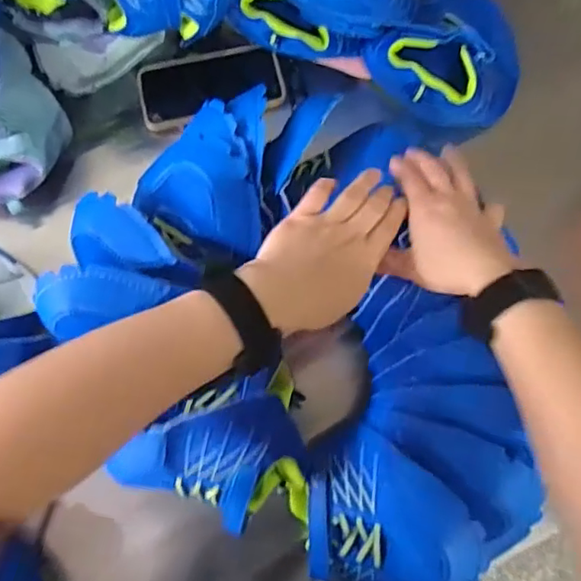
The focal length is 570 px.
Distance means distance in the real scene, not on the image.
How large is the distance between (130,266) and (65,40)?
0.918 ft

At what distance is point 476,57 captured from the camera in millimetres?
581

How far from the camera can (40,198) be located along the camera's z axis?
2.021 feet

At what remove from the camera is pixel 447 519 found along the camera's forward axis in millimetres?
450

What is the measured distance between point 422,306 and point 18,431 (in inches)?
12.83

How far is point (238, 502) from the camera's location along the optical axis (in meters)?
0.458

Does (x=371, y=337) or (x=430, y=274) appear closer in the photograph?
(x=430, y=274)

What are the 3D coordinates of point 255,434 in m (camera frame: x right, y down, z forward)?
(-0.028, 0.111, 0.443)

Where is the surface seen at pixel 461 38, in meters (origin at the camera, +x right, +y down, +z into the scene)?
(0.175, -0.261, 0.582)

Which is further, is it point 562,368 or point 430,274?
point 430,274

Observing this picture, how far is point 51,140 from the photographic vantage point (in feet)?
1.928

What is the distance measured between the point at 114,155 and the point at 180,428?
0.490 metres

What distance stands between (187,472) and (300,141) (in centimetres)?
28.5

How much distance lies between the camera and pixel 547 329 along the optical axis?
0.344 meters

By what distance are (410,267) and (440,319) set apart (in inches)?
3.29

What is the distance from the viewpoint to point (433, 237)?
0.413 metres

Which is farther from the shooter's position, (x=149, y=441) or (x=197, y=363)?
(x=149, y=441)

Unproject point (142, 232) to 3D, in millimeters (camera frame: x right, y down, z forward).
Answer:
(-122, -49, 460)

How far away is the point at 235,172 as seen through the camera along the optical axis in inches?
18.13

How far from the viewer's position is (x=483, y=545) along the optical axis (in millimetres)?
451

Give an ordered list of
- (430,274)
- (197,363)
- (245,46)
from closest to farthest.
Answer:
1. (197,363)
2. (430,274)
3. (245,46)

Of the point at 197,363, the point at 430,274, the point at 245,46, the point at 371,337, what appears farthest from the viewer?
the point at 245,46

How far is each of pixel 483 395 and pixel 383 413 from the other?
8.3 centimetres
